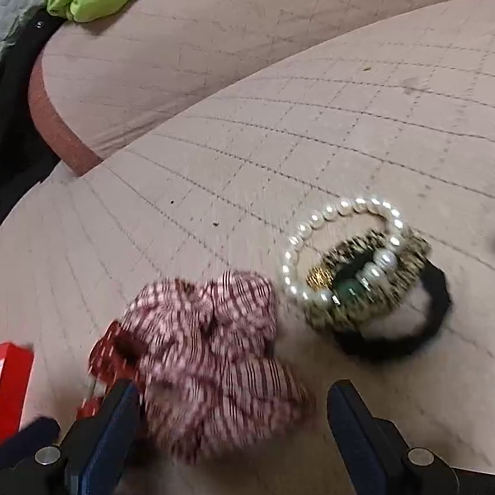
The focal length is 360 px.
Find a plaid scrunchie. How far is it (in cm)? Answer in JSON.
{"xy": [216, 355], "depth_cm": 14.4}
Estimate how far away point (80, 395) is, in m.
0.236
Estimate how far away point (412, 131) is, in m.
0.177
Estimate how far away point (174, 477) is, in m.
0.165
